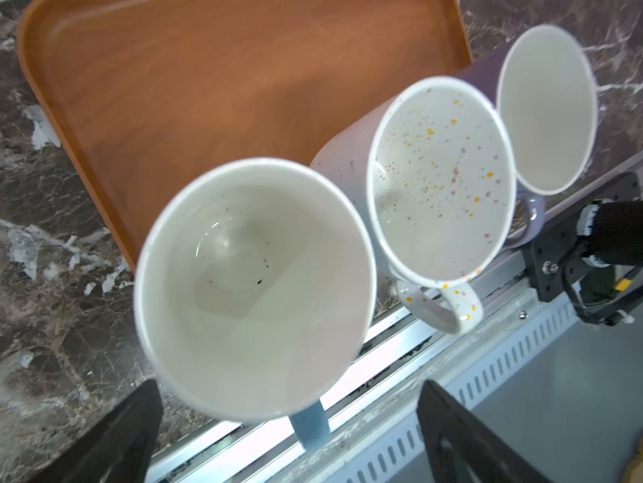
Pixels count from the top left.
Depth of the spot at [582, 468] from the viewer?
approx. 14.3 in

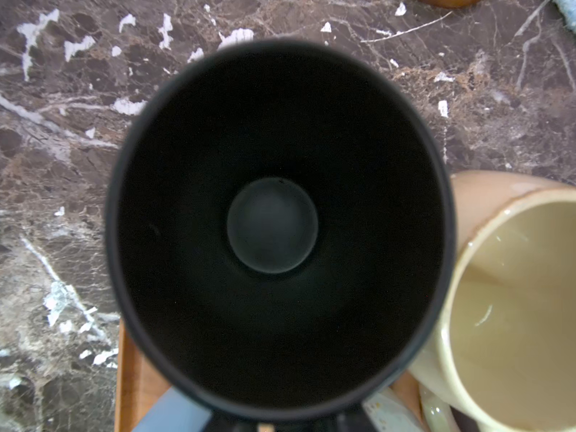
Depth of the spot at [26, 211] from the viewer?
approx. 6.2 in

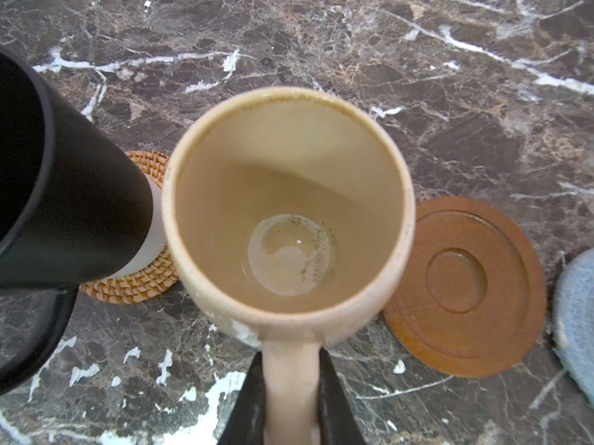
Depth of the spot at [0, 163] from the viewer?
approx. 4.8 in

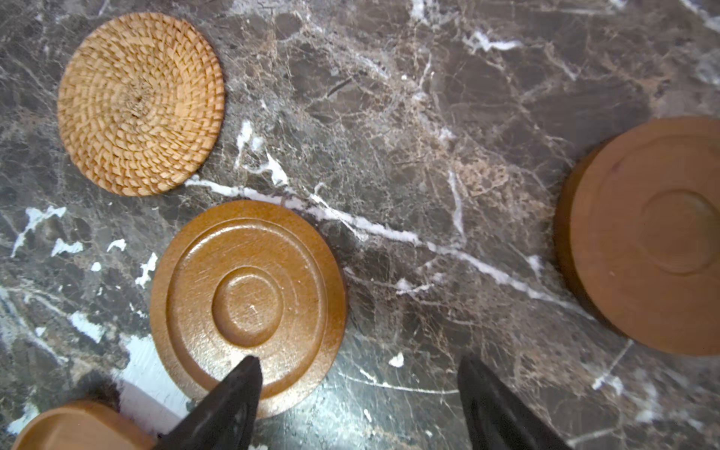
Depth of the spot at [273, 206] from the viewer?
approx. 5.4 in

